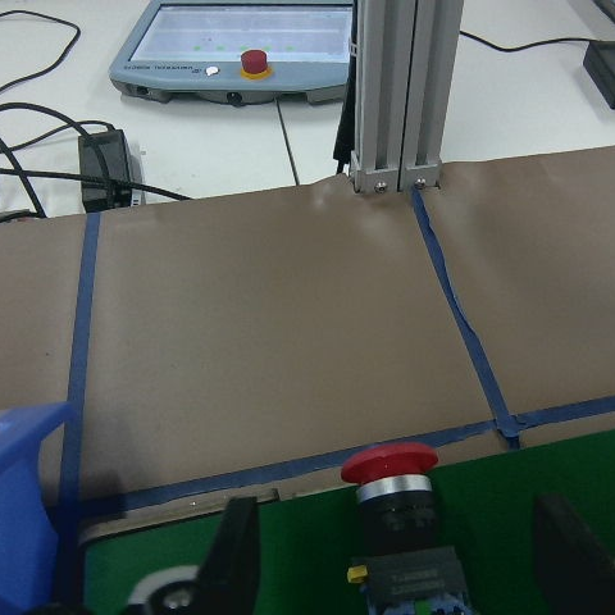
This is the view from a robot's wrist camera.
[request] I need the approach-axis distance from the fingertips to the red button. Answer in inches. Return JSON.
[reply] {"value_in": 3.2}
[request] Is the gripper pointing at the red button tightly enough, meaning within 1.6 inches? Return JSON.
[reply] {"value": true}
